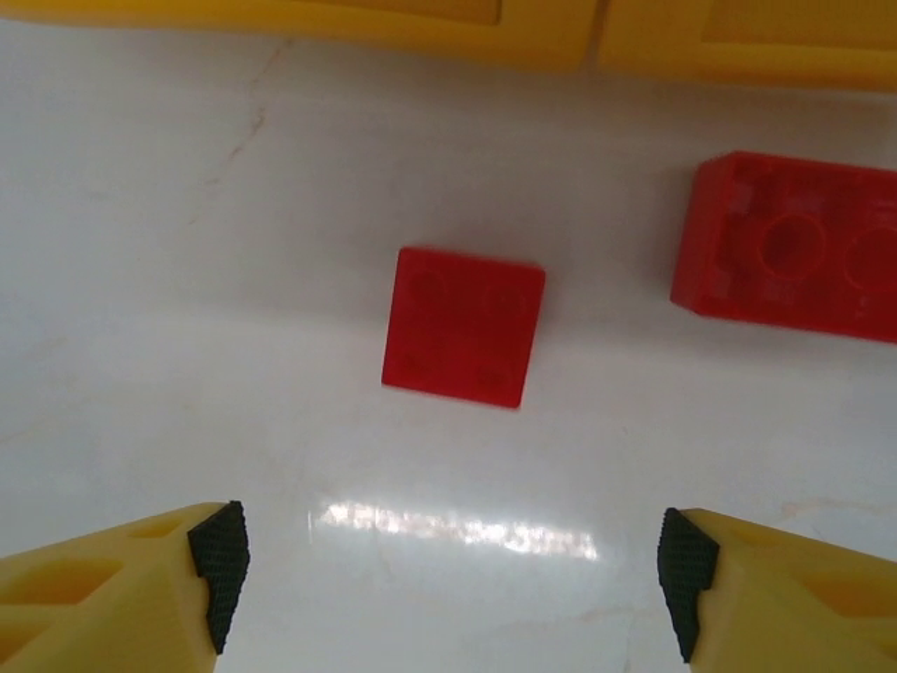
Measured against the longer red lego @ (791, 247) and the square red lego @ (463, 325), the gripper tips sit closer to the square red lego.
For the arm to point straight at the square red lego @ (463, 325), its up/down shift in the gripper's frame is 0.021 m up.
